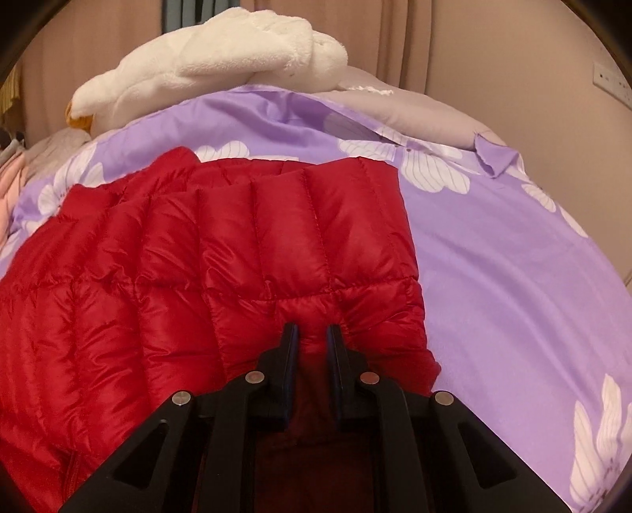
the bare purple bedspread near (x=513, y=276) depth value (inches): 5.4
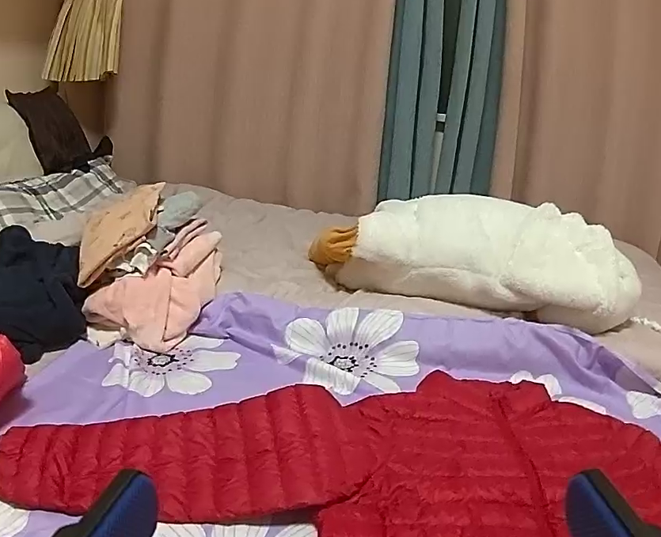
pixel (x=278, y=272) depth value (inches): 39.3
